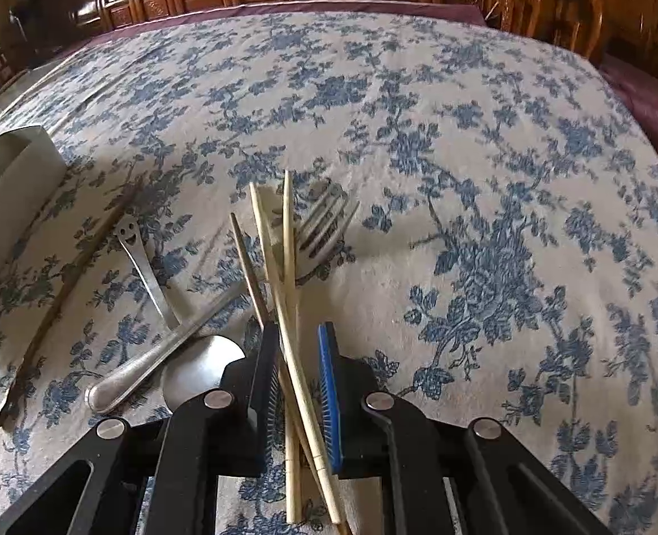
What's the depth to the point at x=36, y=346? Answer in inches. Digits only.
6
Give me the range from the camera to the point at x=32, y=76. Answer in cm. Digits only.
55
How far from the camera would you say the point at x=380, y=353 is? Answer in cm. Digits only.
15
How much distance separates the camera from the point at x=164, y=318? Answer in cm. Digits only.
17
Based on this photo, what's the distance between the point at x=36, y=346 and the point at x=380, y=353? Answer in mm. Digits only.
203
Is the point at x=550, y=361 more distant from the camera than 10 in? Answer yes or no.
No
